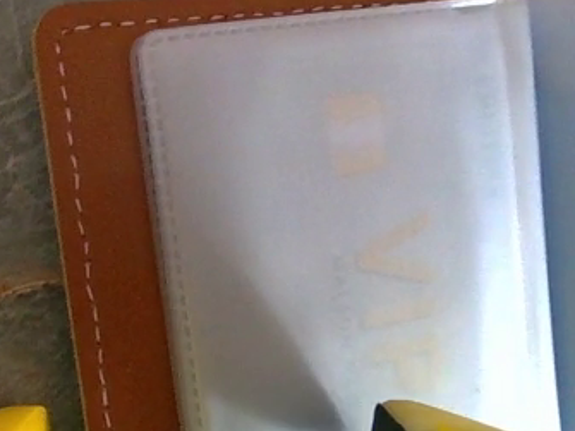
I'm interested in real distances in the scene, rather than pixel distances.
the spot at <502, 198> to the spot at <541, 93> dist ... 17 mm
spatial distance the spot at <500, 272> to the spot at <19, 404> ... 72 mm
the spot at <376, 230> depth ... 98 mm
